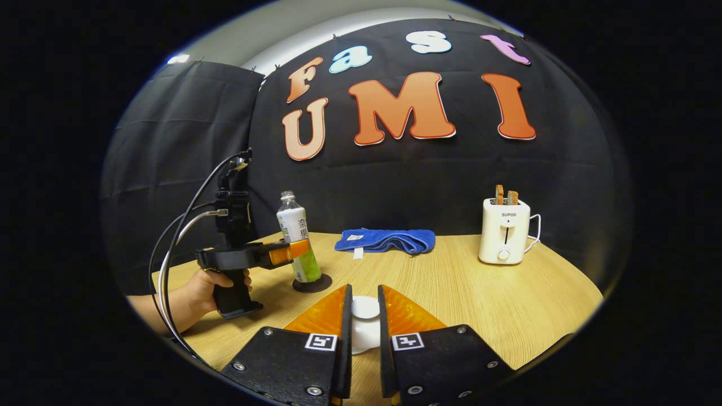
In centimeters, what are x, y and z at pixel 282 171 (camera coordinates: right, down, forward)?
(-39.1, -20.5, 80.5)

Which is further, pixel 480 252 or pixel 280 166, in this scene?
pixel 280 166

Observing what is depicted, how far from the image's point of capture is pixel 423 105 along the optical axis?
47.9 cm

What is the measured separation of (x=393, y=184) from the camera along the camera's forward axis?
0.601m

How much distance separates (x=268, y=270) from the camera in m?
0.432

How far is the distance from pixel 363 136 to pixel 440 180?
32.2 centimetres

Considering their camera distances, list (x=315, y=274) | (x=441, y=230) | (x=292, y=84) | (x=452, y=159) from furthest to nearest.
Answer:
(x=292, y=84) > (x=441, y=230) > (x=452, y=159) > (x=315, y=274)

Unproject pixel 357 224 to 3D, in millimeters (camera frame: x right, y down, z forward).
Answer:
(-20, 73, 703)

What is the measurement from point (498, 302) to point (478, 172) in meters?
0.426

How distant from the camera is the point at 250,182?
938mm

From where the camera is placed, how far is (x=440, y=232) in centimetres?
58.0

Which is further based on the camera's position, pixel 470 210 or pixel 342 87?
pixel 342 87

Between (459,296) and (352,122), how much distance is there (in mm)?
699

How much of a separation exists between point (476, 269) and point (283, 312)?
1.343 ft

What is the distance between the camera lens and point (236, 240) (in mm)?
208

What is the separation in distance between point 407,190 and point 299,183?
1.562 ft

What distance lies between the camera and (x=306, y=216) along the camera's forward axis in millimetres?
798

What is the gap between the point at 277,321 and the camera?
0.218 metres

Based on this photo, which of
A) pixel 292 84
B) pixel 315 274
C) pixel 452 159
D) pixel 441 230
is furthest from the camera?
pixel 292 84

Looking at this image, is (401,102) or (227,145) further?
(227,145)

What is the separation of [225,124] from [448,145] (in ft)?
3.993

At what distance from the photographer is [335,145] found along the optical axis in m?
0.667

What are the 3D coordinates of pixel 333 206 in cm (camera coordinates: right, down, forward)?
(-12.0, -0.6, 73.0)
